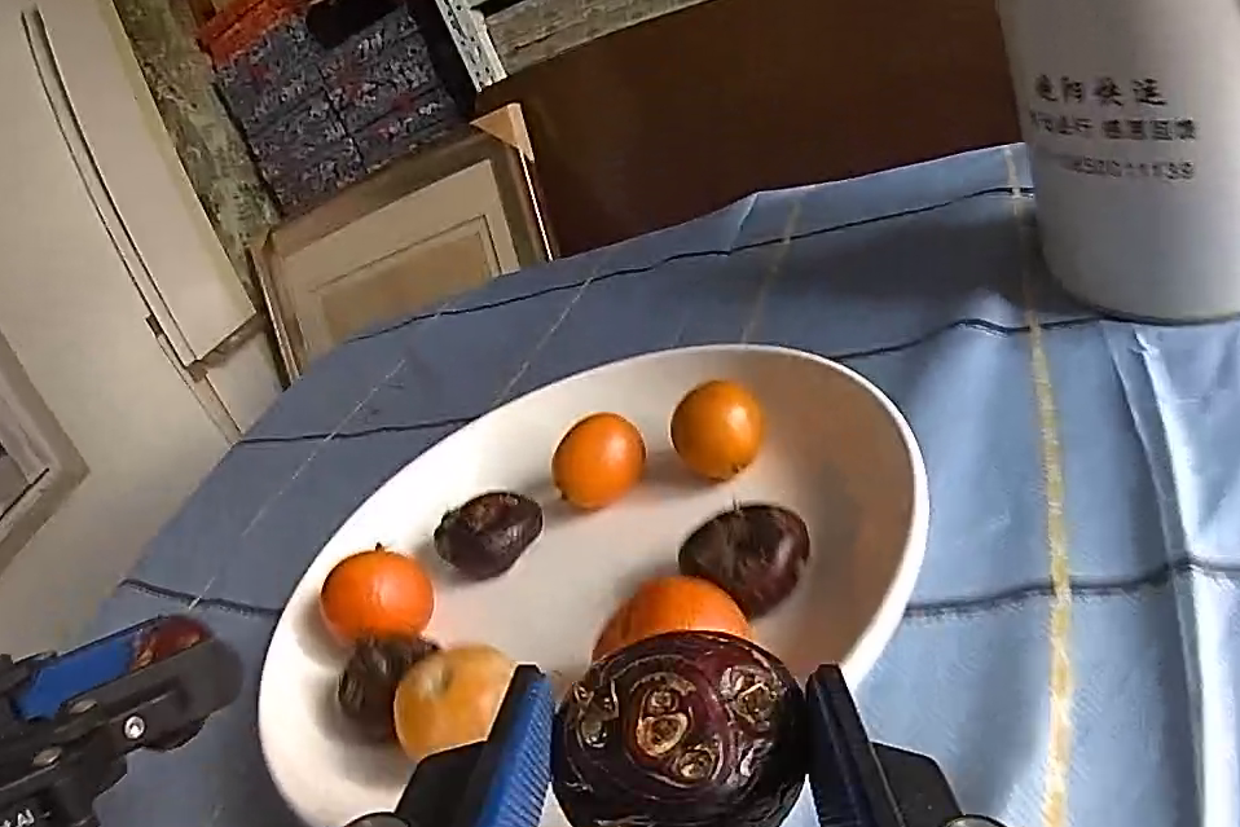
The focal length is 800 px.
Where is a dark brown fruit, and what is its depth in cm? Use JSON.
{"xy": [751, 553], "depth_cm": 24.6}
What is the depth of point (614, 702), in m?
0.114
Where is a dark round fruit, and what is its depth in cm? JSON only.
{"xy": [678, 739], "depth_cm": 10.8}
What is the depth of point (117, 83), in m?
1.082
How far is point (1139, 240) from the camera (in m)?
0.293
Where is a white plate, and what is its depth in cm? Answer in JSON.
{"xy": [838, 460], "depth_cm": 28.9}
